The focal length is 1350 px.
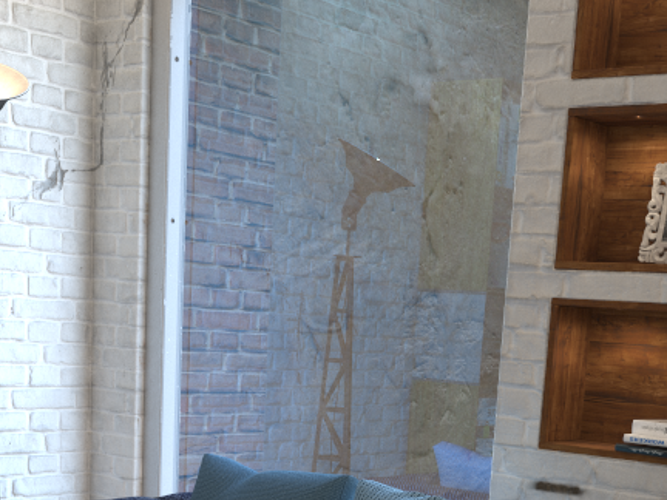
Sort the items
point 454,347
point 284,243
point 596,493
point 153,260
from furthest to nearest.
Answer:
1. point 153,260
2. point 284,243
3. point 454,347
4. point 596,493

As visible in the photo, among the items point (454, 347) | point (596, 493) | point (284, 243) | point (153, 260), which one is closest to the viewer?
point (596, 493)

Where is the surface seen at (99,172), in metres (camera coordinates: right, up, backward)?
(-0.78, 0.24, -4.80)

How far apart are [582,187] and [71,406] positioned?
6.86 ft

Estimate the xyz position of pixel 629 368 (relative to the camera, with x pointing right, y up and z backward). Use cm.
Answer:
(75, -29, -344)

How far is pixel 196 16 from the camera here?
467cm

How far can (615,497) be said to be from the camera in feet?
10.6

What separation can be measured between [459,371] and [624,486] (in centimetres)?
79

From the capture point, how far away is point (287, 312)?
435 cm

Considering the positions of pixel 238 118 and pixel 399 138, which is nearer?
pixel 399 138

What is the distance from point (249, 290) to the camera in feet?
14.6

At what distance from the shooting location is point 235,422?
446 centimetres

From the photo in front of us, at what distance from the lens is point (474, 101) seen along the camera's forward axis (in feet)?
12.9

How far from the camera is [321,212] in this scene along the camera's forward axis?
14.0 ft

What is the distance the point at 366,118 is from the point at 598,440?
4.10ft

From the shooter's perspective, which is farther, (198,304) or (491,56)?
(198,304)

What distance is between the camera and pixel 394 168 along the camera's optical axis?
4.11 m

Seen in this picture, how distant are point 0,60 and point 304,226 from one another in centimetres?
109

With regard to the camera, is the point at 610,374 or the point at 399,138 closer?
the point at 610,374

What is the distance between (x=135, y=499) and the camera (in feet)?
12.3

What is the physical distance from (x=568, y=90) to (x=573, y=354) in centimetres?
62

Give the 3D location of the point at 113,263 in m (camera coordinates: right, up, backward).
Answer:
(-0.74, -0.05, -4.74)

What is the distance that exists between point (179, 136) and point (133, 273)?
46 cm
